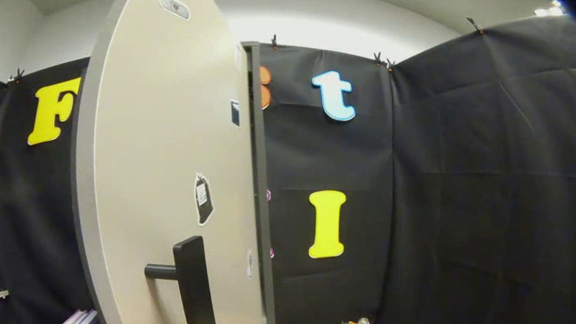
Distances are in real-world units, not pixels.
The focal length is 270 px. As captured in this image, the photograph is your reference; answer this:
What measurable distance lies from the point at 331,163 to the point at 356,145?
0.476ft

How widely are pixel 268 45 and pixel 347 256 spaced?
41.75 inches

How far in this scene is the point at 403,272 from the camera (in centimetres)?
98.1

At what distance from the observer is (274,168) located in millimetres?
976

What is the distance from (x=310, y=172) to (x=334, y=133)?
21.1 centimetres

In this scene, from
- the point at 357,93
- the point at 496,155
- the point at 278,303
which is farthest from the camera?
the point at 357,93

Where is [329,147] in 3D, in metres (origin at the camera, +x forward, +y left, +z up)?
(1.054, -0.163, 0.069)

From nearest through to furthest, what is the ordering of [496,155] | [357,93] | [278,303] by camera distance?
[496,155] → [278,303] → [357,93]

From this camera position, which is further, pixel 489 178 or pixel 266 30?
pixel 266 30

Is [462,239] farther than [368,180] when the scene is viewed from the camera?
No

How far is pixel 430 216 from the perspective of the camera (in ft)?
3.053

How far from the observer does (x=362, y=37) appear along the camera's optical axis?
1.223 m

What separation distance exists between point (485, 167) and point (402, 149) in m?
0.417

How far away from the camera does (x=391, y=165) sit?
113.2 cm

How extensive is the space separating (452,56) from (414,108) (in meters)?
0.337

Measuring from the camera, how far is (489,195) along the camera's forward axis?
0.704 m

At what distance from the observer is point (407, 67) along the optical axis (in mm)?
1104

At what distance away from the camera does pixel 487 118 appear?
0.721 m

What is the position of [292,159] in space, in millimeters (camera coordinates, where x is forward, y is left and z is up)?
(1001, -18, 10)

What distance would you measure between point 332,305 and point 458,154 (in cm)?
87.0

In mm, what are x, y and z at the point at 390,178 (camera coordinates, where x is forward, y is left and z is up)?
(1121, -448, -68)

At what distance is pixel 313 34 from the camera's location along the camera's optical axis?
3.783 feet
